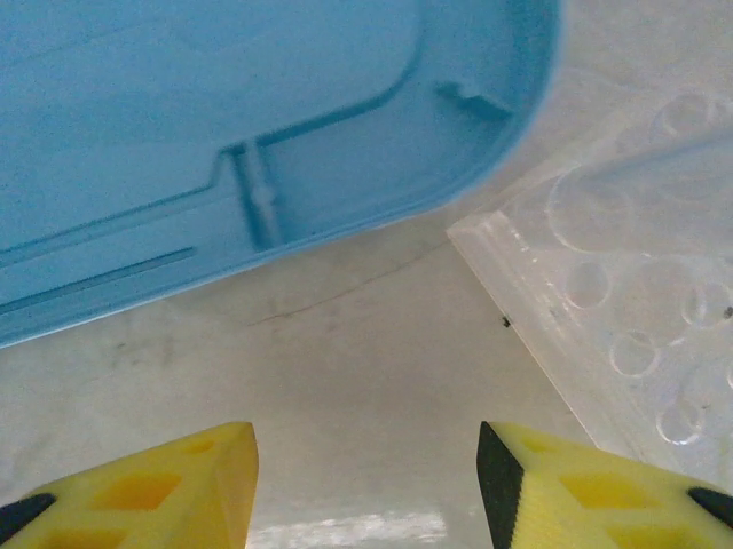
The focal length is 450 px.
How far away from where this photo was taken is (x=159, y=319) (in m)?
0.109

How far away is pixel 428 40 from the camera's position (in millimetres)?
96

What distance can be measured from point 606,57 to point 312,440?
112mm

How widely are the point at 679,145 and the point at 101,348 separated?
14.4 centimetres

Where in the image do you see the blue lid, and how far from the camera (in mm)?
(229,116), 98 mm

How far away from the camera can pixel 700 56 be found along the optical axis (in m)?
0.098

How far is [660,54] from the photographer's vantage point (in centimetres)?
9.9

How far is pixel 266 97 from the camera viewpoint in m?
0.097

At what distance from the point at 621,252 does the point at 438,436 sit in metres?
0.061

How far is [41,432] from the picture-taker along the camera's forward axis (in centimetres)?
11.3

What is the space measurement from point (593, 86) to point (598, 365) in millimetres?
64

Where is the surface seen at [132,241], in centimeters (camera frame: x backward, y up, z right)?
(-10.1, 0.8, -5.2)

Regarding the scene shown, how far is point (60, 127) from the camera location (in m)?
0.100

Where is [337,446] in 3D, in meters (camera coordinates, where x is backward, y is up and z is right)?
(-0.110, -0.042, -0.006)

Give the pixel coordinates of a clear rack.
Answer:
[619,286]

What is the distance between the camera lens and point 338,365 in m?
0.108
